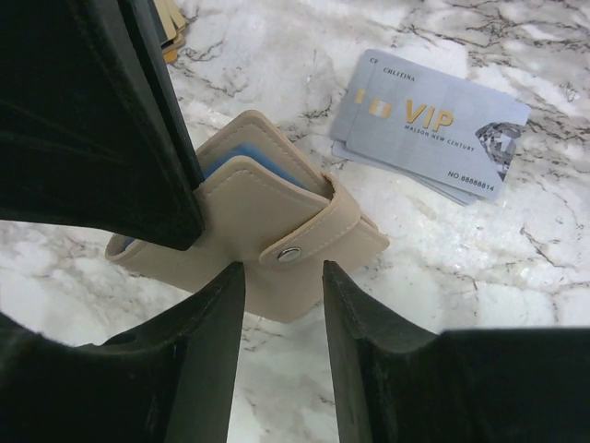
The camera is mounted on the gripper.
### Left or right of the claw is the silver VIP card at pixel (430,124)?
right

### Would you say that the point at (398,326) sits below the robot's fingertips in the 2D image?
yes

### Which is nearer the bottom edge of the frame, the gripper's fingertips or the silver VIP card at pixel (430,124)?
the gripper's fingertips

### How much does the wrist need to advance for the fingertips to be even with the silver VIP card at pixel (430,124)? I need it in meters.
0.086 m

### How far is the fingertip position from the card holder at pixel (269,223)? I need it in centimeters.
2.9 cm

